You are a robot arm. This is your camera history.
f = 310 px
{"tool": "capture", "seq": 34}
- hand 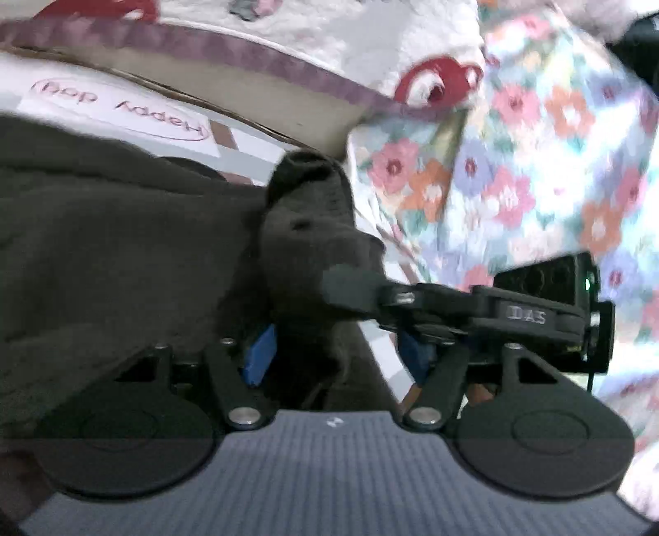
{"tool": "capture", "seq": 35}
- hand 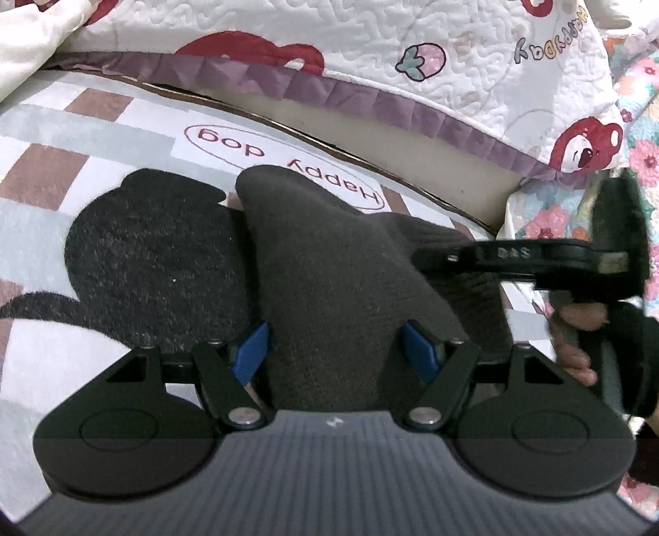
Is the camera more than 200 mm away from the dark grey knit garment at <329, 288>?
No
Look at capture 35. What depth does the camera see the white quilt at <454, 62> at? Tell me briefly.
Somewhere near 377 mm.
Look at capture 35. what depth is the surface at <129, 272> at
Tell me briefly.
Looks like 164 mm.
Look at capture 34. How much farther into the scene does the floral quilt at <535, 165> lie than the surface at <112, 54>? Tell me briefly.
Something like 404 mm.
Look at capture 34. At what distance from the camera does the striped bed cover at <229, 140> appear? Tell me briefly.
Looks like 457 mm.
